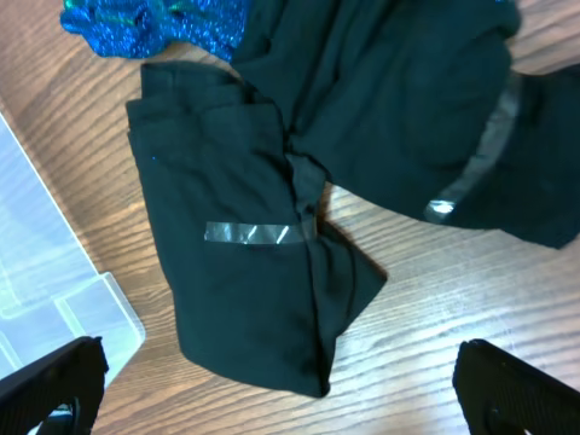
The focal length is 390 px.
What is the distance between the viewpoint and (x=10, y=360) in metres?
0.40

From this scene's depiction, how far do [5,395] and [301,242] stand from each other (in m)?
0.19

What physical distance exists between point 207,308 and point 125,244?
0.359ft

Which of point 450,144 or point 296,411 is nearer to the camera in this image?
point 450,144

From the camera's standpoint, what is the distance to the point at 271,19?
0.634 ft

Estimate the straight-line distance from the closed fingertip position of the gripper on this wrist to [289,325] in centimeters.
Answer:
16.4

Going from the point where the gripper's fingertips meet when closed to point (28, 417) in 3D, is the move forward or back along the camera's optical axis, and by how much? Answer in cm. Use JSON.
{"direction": "back", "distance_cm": 2.8}

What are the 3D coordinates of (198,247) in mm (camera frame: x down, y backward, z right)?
(20, -259, -61)

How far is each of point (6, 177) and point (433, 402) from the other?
0.40 meters

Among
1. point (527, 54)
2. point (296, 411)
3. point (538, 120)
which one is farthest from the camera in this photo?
point (296, 411)

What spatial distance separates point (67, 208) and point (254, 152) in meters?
0.20

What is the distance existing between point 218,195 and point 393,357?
17.3 cm

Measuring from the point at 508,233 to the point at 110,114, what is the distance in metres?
0.29

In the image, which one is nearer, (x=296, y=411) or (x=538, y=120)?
(x=538, y=120)

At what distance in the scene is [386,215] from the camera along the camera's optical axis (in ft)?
0.86

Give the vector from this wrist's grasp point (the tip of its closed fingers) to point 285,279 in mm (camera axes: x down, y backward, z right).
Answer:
(5, -155, 0)

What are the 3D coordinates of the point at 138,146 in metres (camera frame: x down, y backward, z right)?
(-0.049, -0.266, -0.105)

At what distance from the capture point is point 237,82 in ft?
0.76

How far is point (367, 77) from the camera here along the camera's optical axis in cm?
20.6

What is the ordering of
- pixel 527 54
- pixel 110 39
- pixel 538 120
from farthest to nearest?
1. pixel 110 39
2. pixel 527 54
3. pixel 538 120

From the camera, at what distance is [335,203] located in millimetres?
269

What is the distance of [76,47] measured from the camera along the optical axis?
0.29 metres

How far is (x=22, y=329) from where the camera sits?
0.39 meters

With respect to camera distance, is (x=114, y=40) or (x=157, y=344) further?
(x=157, y=344)

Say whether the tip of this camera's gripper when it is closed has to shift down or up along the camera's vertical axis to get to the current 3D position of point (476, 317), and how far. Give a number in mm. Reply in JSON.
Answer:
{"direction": "down", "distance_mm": 32}

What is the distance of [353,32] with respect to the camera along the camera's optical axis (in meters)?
0.20

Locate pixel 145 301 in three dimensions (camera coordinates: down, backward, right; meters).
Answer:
(0.073, -0.337, -0.126)
